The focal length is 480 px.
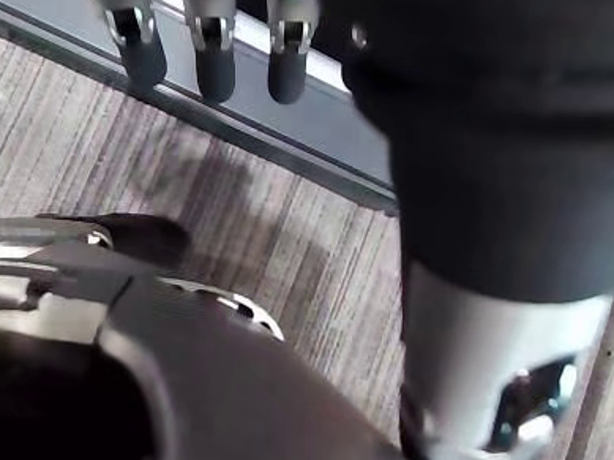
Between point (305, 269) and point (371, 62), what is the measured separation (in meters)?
0.56

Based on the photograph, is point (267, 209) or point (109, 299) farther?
point (267, 209)

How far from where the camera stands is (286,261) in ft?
2.01

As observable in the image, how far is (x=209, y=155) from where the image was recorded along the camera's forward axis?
0.58 m

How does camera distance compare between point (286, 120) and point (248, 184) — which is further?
point (248, 184)

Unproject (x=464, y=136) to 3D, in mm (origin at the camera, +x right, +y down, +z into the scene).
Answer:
(20, -12, 61)

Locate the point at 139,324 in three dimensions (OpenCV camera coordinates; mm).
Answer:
(-44, 25, 125)

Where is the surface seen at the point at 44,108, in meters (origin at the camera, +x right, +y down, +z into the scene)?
(-0.304, -0.141, 0.526)

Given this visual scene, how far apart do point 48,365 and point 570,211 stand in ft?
0.40

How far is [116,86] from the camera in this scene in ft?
1.79

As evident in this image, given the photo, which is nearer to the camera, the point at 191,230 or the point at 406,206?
the point at 406,206

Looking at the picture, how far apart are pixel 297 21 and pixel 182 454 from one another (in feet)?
0.41

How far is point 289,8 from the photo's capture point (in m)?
0.15

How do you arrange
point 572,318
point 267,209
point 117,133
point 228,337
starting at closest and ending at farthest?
1. point 572,318
2. point 228,337
3. point 117,133
4. point 267,209

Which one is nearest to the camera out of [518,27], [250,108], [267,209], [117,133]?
[518,27]

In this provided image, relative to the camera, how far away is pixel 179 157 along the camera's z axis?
22.57 inches

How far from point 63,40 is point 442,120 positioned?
1.461ft

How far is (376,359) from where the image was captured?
0.65 meters

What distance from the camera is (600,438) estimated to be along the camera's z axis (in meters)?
0.75

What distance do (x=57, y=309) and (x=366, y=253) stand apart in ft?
1.72

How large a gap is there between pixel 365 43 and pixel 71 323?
112mm

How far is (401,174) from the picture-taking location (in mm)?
72

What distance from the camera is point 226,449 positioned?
8.9 centimetres
